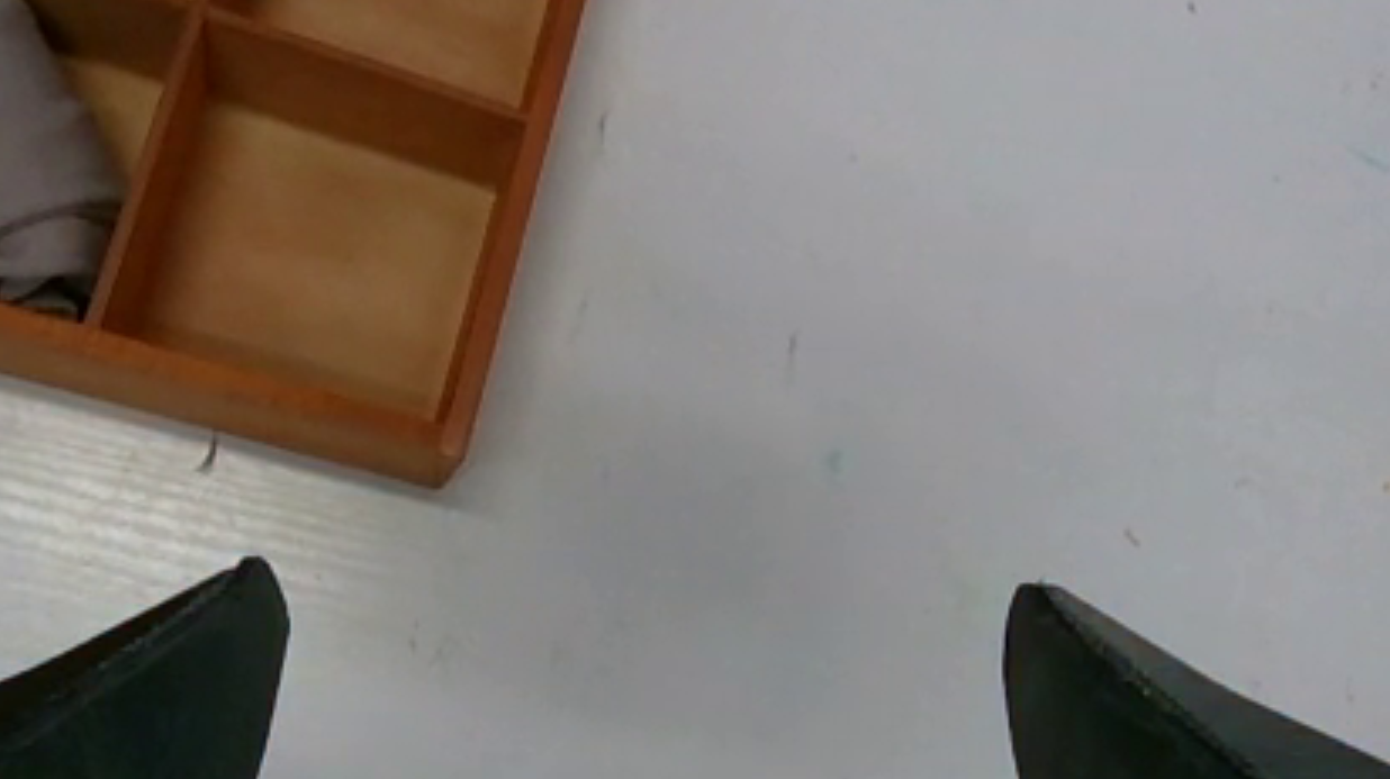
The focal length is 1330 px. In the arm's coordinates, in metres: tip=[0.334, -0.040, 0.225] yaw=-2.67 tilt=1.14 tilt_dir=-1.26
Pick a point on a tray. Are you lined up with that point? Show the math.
Tray: at (524, 207)
Where the gripper would land if lowered straight down: (415, 692)
Gap right in the image: about 0.014 m
Gap up in the image: about 0.118 m
Image right, in the arm's axes = (cos(yaw), sin(yaw)) = (cos(-2.67), sin(-2.67)) = (-0.891, -0.454)
Image up, in the arm's axes = (-sin(yaw), cos(yaw)) = (0.454, -0.891)
Move = gap right * image right + gap up * image up = 0.014 * (-0.891, -0.454) + 0.118 * (0.454, -0.891) = (0.041, -0.111) m
Target = tip + move = (0.334, -0.040) + (0.041, -0.111) = (0.375, -0.151) m
Distance to move = sqrt(0.041^2 + (-0.111)^2) = 0.118 m
Lined up (within 0.02 m)? 0.118 >= 0.02, so no
